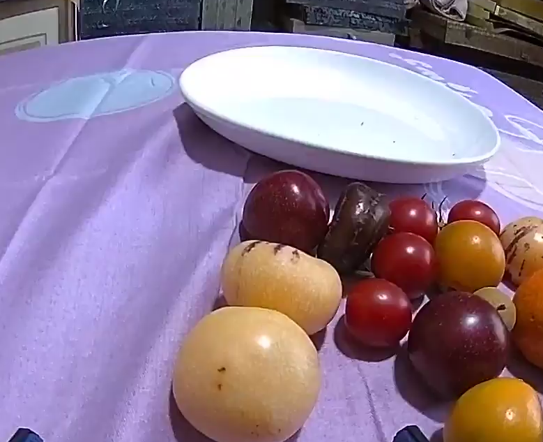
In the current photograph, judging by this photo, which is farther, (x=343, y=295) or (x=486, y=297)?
(x=343, y=295)

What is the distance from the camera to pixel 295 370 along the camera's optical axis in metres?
0.117

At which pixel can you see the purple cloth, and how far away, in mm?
[9, 253], 195 mm

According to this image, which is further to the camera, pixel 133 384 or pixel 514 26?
pixel 514 26

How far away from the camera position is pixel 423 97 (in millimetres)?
400

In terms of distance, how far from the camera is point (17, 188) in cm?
25.0

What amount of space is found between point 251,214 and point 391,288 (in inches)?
2.87

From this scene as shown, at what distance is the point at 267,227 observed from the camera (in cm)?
19.4

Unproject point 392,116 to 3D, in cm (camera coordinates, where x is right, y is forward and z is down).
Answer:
(11.1, 37.7, -9.8)

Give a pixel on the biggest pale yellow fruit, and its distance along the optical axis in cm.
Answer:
(246, 377), 11.2 cm

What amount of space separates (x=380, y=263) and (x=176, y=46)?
515 millimetres

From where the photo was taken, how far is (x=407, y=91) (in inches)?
16.15

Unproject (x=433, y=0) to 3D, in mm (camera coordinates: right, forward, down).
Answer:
(605, 1355, -833)

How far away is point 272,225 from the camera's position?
19.3 centimetres

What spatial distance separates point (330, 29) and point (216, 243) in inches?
51.69

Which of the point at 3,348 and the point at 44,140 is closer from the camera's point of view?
the point at 3,348

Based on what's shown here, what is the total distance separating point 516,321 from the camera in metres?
0.166

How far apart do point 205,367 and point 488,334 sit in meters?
0.102

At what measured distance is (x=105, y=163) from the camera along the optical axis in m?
0.277
